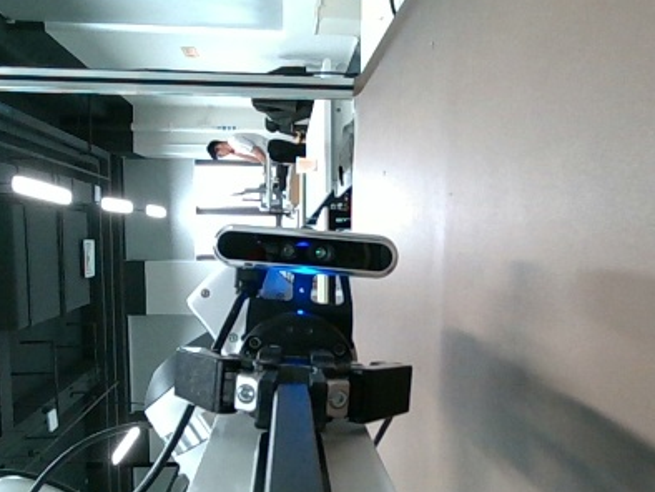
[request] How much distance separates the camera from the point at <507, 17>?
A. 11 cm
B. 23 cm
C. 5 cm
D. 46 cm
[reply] D. 46 cm
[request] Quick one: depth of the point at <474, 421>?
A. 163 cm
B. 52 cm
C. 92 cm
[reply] B. 52 cm
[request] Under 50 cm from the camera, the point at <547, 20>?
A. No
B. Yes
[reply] B. Yes
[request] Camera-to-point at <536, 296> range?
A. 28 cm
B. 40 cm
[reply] B. 40 cm
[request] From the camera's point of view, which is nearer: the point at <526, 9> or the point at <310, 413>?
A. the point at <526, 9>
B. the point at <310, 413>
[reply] B. the point at <310, 413>
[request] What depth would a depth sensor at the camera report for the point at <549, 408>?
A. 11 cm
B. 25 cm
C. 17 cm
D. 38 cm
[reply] D. 38 cm
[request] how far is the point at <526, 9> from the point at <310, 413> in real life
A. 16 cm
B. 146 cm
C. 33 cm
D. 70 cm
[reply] C. 33 cm
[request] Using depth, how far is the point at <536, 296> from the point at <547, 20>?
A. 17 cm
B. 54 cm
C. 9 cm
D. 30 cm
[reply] A. 17 cm
